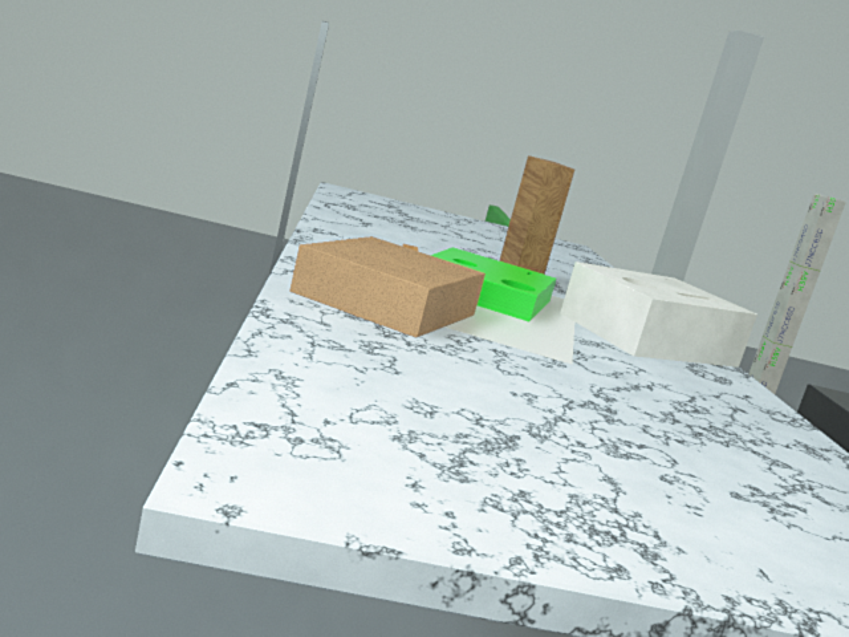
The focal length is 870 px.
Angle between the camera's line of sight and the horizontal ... 14°
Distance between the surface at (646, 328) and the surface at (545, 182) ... 11.7 inches
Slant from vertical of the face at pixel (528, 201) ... 1°
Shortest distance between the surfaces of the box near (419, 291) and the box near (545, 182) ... 9.7 inches
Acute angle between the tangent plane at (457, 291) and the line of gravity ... 0°
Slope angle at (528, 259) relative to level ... 90°
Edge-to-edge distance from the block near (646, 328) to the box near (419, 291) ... 6.5 inches
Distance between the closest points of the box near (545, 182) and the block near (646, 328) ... 4.5 inches
